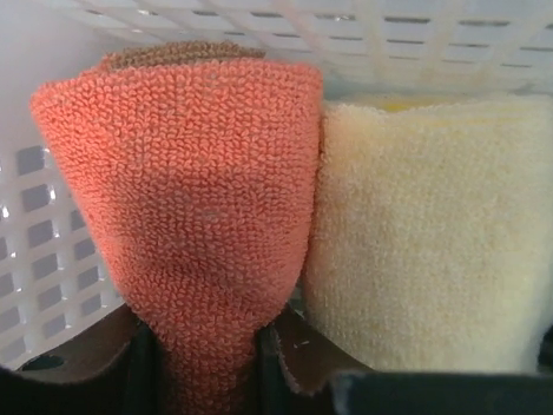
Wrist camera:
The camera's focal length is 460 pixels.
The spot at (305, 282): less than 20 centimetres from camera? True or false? True.
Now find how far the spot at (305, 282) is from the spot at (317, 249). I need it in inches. 0.4 inches.
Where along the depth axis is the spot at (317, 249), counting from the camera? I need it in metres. 0.103 metres.
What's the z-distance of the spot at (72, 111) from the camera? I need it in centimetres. 8.2 centimetres.
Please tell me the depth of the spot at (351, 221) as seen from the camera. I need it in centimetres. 9.8 centimetres.
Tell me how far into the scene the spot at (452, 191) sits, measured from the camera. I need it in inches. 3.6 inches.
